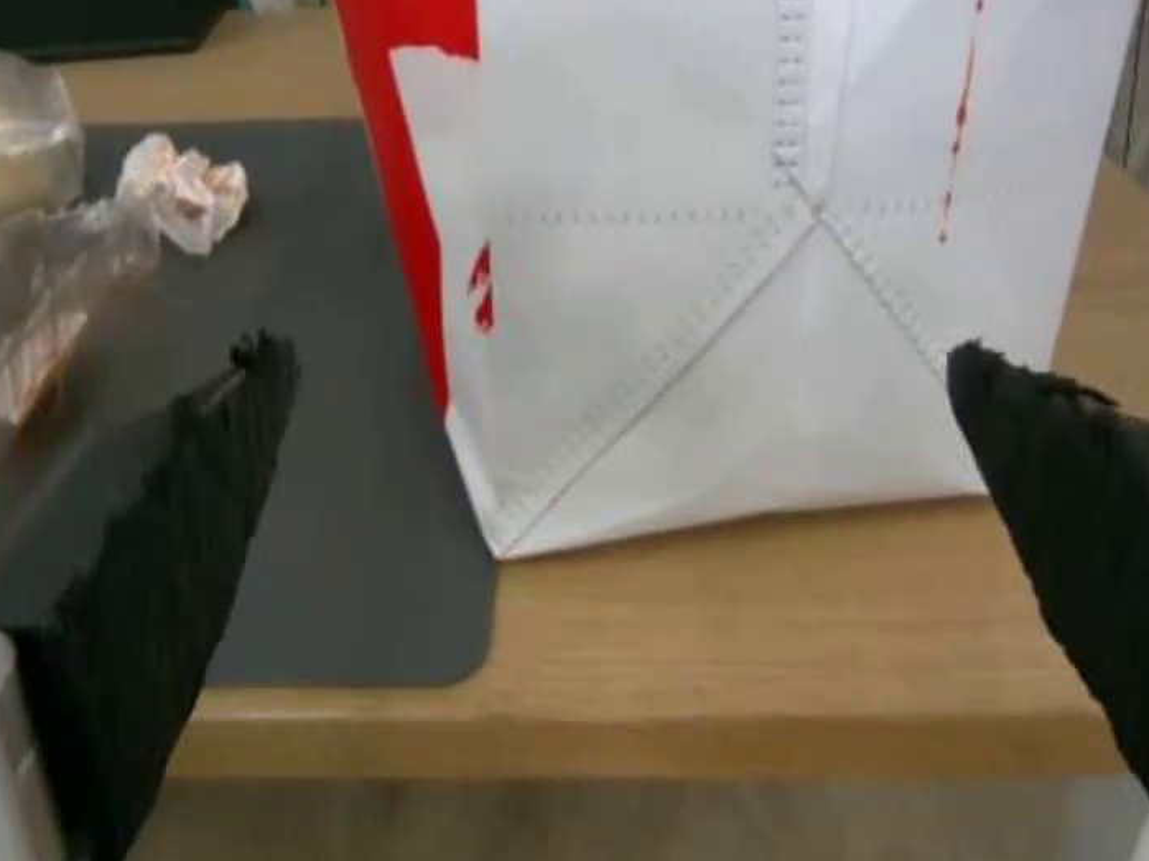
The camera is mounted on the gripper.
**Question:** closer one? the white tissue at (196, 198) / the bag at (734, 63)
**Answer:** the bag

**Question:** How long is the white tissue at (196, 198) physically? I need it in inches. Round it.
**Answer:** 3 inches

